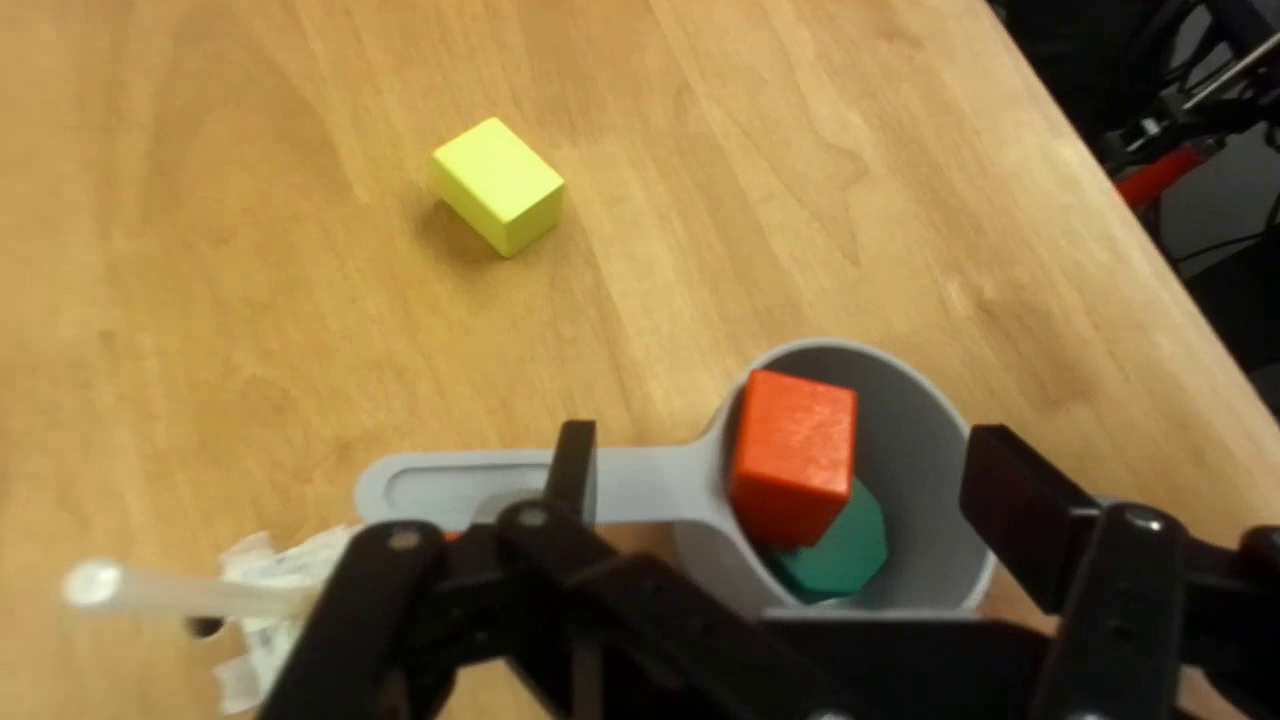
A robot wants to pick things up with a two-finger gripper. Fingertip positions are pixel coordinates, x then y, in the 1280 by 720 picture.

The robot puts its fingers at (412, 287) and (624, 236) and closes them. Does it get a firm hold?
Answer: No

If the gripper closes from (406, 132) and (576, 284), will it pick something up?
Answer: Yes

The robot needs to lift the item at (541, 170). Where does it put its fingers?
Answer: [[393, 188], [587, 227]]

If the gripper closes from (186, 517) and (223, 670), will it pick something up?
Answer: Yes

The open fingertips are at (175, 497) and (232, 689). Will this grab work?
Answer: Yes

